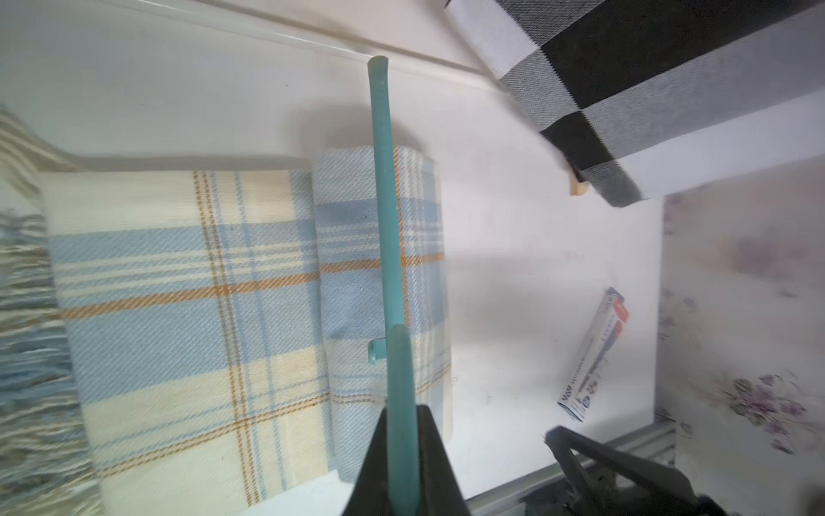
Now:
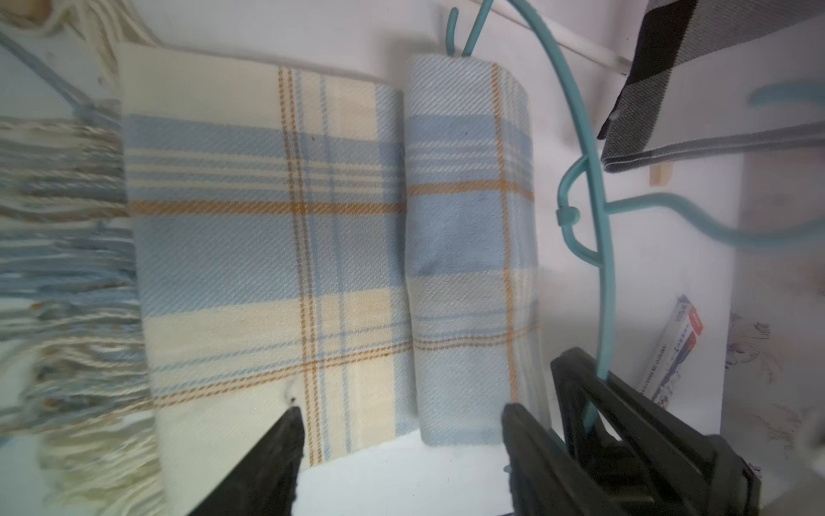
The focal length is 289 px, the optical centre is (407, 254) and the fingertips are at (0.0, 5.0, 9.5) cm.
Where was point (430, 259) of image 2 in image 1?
[339, 325]
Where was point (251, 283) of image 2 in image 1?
[181, 361]
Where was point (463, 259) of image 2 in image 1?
[368, 327]
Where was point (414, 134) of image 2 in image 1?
[320, 221]
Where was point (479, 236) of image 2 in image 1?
[380, 308]
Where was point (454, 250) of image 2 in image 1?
[360, 319]
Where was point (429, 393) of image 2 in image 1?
[341, 440]
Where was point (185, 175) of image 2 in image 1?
[111, 279]
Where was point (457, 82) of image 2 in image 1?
[356, 170]
